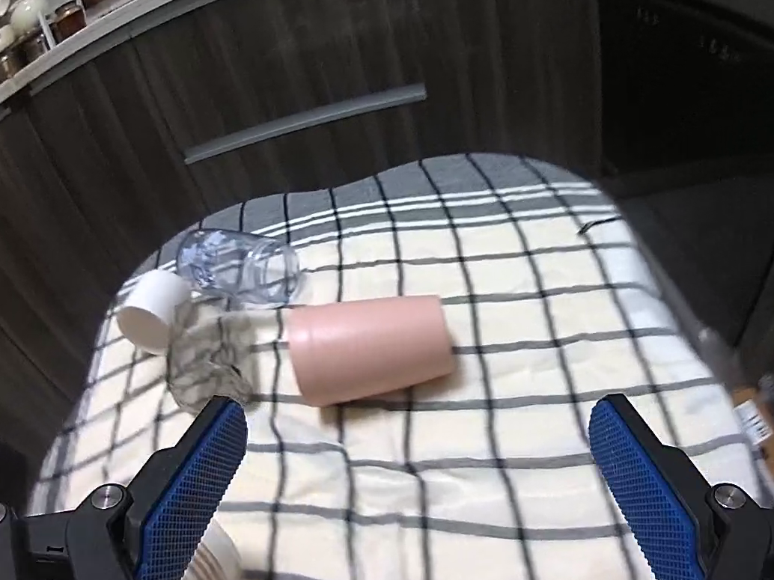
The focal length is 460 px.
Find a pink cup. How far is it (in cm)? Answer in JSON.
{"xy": [362, 348], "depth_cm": 29.9}
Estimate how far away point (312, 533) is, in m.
0.26
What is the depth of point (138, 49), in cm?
78.6
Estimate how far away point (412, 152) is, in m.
1.05
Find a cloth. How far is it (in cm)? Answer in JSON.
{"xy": [445, 564], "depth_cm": 23.1}
